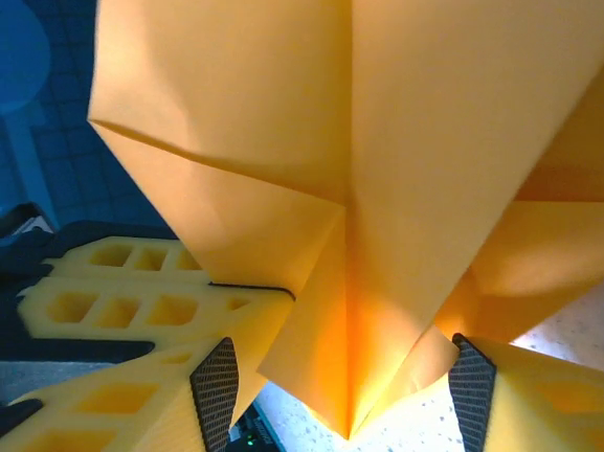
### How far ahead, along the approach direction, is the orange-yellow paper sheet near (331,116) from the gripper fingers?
0.015m.

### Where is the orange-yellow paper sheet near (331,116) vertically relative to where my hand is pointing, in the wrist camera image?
Up by 0.051m.

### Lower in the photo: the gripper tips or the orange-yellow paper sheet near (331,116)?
The gripper tips.

